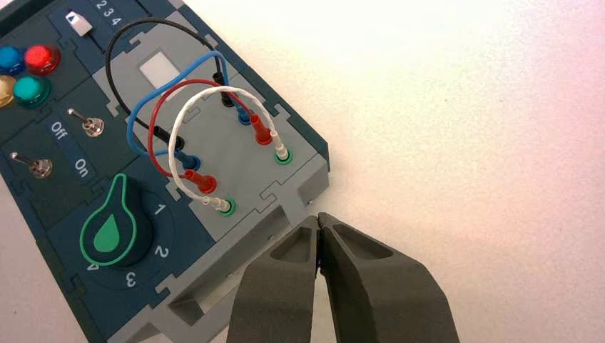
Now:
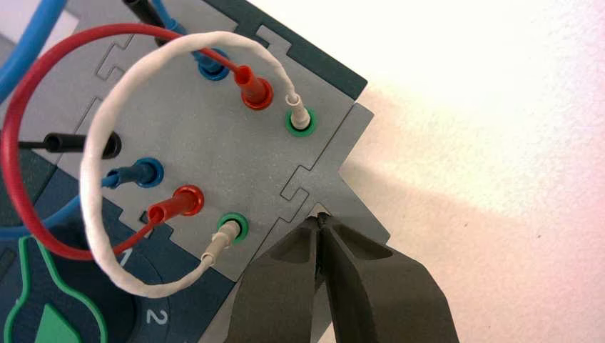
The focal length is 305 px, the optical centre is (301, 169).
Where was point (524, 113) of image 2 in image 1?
[465, 33]
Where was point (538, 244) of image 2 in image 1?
[502, 105]
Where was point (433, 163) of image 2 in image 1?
[414, 67]
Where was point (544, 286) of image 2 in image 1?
[517, 132]
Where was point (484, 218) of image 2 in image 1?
[458, 94]
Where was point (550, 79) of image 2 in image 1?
[475, 14]
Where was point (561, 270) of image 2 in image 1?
[525, 120]
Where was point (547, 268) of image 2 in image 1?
[514, 120]
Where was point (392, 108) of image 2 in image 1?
[381, 42]
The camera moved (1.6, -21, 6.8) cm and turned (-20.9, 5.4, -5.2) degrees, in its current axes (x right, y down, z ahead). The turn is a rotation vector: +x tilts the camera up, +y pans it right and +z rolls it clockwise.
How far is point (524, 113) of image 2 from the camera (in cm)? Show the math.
In image 1: (465, 33)
Lens distortion: small
Corrected for the turn = (465, 33) rotated by (20.9, -5.4, 5.2) degrees = (486, -101)
Shift in y = -101 - 113 = -214 px
Pixels from centre = -101 - 169 = -270 px
Depth = (focal length * move down - pixels from centre * move ahead) / shift = (305 * (-21) - (-270) * 6.8) / (-214) = (-6405 - (-1836)) / (-214) = -4569 / (-214) = 21.4 cm
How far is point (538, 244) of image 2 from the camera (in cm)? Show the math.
In image 1: (502, 105)
Lens distortion: small
Corrected for the turn = (502, 105) rotated by (20.9, -5.4, 5.2) degrees = (498, 2)
Shift in y = 2 - 244 = -242 px
Pixels from centre = 2 - 169 = -167 px
Depth = (focal length * move down - pixels from centre * move ahead) / shift = (305 * (-21) - (-167) * 6.8) / (-242) = (-6405 - (-1135.6)) / (-242) = -5269.4 / (-242) = 21.8 cm
